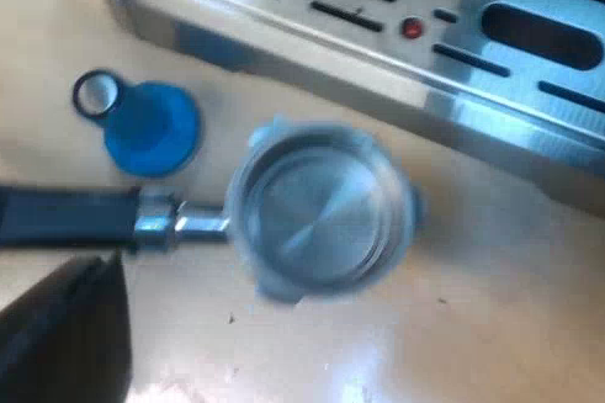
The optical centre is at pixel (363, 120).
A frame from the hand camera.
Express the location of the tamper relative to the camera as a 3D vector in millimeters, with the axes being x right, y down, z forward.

(-103, 0, 363)

